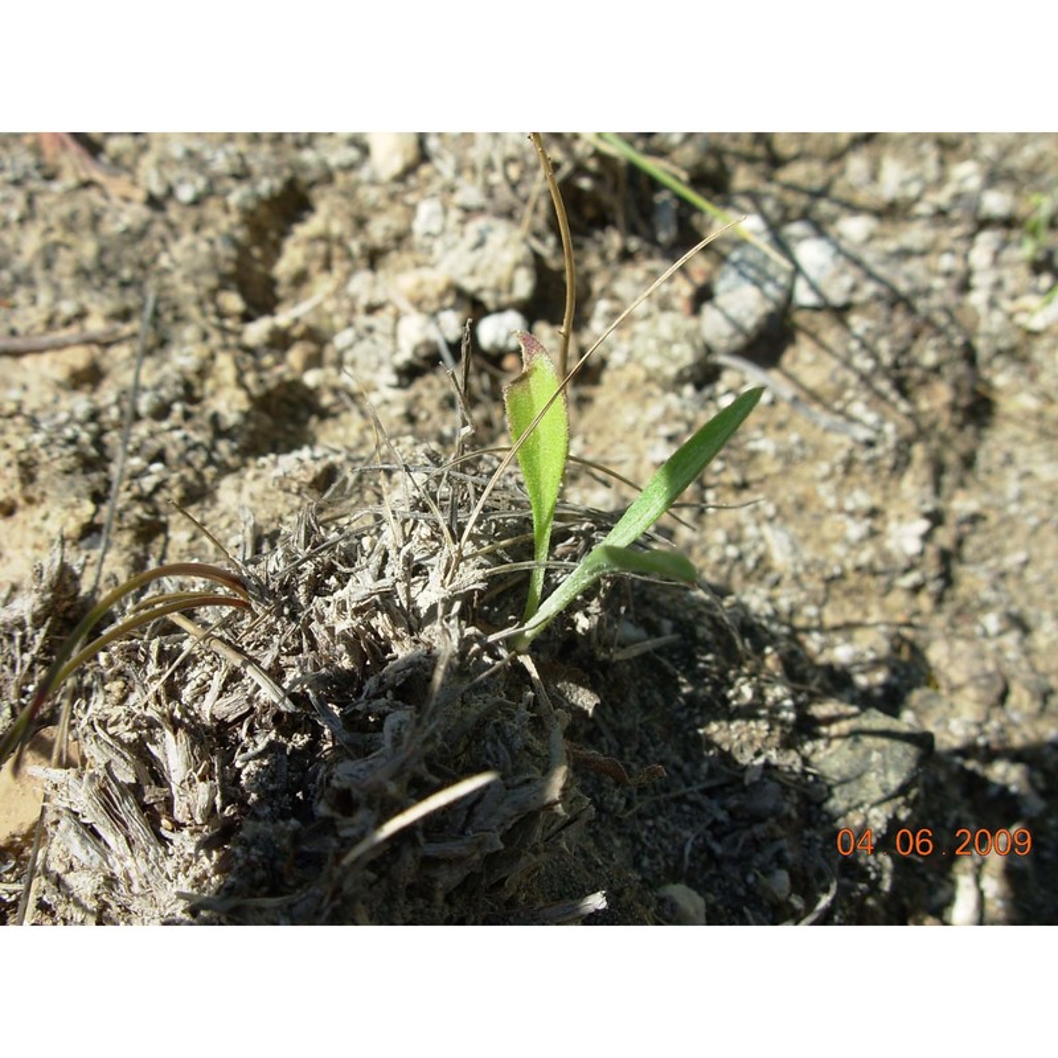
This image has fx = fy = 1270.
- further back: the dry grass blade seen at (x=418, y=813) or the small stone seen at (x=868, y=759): The small stone
